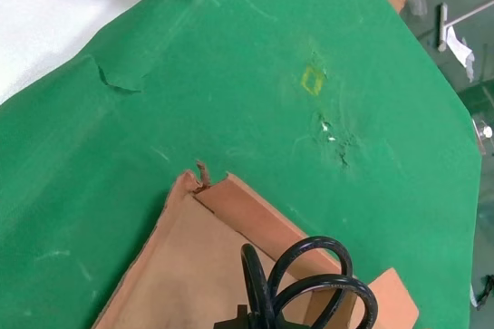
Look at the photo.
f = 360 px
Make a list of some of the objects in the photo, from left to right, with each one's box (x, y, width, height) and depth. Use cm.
1. white cylindrical object: [438, 3, 10, 49], 300.8 cm
2. white paper: [446, 26, 29, 42], 308.0 cm

